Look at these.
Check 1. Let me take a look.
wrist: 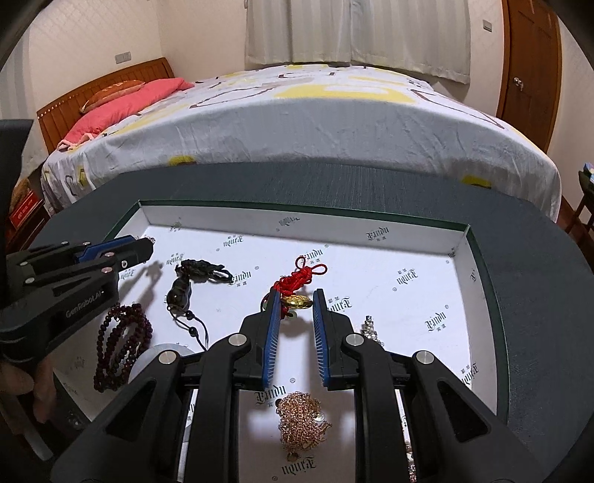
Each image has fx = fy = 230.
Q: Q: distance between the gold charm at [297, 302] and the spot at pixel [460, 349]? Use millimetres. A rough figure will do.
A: 119 mm
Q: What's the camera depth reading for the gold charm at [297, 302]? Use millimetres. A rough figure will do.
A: 128 mm
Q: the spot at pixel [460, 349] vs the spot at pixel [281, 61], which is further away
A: the spot at pixel [281, 61]
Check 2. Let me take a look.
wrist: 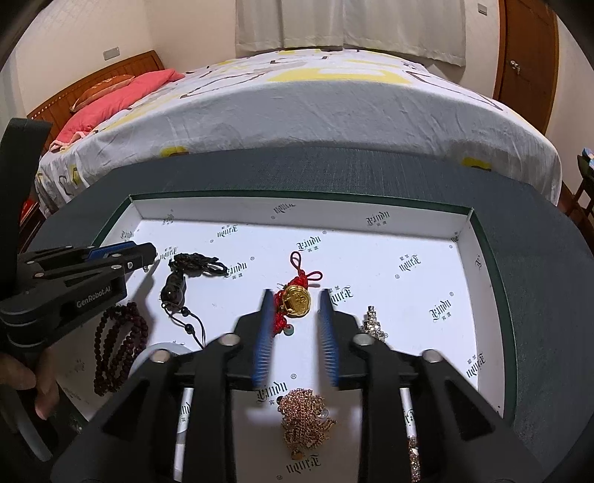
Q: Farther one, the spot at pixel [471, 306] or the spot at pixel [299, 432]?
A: the spot at pixel [471, 306]
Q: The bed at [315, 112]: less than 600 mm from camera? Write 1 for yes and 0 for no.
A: 1
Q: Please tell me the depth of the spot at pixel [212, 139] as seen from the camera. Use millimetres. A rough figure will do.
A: 370 mm
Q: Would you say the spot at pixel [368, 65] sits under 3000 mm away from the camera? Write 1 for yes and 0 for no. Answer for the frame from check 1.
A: 1
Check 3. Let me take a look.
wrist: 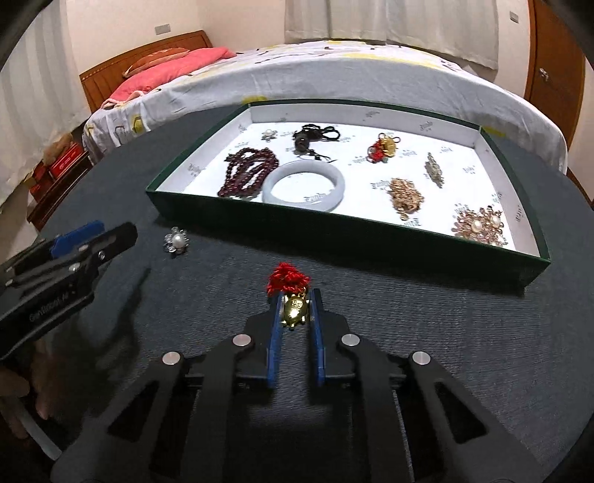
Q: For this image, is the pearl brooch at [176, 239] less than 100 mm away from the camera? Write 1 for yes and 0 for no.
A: 0
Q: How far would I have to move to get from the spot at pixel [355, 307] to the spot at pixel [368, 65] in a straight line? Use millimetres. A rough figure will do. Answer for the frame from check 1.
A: 1693 mm
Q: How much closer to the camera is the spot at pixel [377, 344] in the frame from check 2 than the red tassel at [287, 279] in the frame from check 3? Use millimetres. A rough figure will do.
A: 59 mm
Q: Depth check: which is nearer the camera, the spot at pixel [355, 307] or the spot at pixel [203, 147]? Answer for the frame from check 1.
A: the spot at pixel [355, 307]
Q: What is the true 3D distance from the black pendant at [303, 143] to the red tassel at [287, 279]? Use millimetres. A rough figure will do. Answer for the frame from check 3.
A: 155 mm
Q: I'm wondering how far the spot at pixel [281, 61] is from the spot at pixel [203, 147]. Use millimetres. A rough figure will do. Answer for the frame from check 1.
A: 1457 mm
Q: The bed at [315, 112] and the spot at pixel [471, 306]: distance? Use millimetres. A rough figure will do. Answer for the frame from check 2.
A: 324 mm
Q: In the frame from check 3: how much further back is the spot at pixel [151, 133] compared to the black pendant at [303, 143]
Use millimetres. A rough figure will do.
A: 224 mm
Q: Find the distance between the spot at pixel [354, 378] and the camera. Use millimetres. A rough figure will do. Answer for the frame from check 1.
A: 64 mm
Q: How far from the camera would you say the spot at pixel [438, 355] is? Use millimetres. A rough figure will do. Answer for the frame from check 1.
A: 115 mm
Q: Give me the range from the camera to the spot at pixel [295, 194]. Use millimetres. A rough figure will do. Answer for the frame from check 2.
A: 168 mm
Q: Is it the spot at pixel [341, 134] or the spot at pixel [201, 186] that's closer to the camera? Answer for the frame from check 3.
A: the spot at pixel [201, 186]
